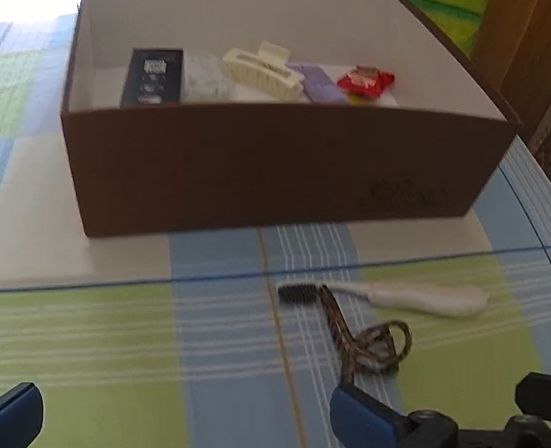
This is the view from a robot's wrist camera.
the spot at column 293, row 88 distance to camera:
46.1 cm
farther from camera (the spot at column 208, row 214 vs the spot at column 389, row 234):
The spot at column 389, row 234
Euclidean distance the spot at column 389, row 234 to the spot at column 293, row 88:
18.0 cm
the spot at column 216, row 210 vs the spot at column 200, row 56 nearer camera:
The spot at column 216, row 210
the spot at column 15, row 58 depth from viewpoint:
47.2 cm
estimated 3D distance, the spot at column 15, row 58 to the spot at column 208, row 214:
35.1 cm
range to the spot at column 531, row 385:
16.7 cm
